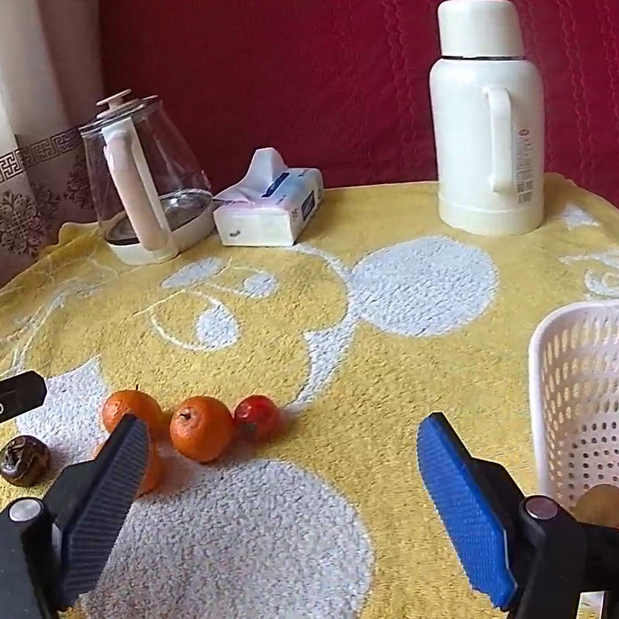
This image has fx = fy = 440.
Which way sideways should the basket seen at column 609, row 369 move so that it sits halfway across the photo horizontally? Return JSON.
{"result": "left"}
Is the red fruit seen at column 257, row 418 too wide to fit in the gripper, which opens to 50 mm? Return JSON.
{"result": false}
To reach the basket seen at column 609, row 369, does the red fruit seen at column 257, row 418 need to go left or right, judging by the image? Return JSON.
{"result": "right"}
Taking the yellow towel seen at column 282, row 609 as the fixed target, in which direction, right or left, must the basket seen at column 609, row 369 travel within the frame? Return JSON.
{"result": "left"}
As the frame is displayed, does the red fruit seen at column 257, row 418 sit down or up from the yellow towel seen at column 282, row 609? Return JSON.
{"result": "up"}
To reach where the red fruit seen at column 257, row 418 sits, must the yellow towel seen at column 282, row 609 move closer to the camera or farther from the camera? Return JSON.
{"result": "farther"}
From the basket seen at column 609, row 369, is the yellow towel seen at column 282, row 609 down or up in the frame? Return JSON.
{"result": "down"}
